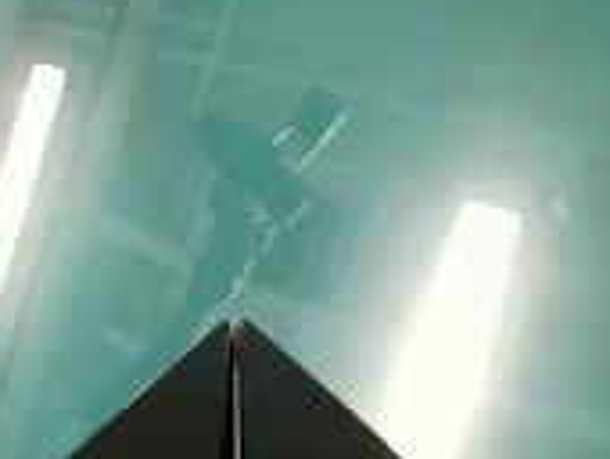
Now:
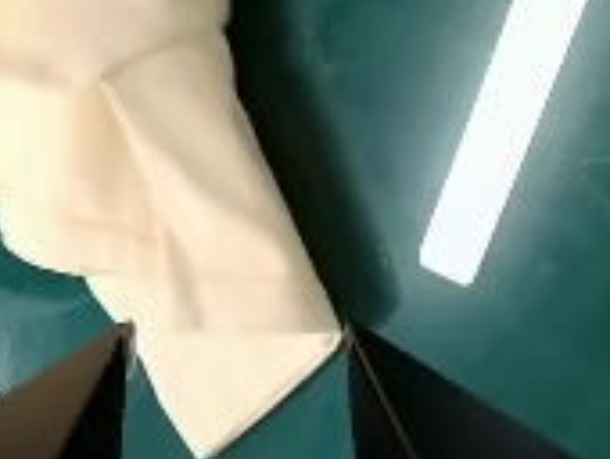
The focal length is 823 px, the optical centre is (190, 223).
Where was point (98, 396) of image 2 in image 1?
on the gripper
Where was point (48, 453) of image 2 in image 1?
on the gripper
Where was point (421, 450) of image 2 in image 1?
on the gripper
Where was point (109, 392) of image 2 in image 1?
on the gripper
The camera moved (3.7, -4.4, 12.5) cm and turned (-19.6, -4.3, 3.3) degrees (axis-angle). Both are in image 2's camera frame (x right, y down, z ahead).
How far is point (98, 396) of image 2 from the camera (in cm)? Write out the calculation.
Same point in image 1: it moves with the camera, so can't triangulate
Estimated depth: about 14.0 cm
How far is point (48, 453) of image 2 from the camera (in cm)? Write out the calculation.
Same point in image 1: it moves with the camera, so can't triangulate
Estimated depth: about 11.7 cm
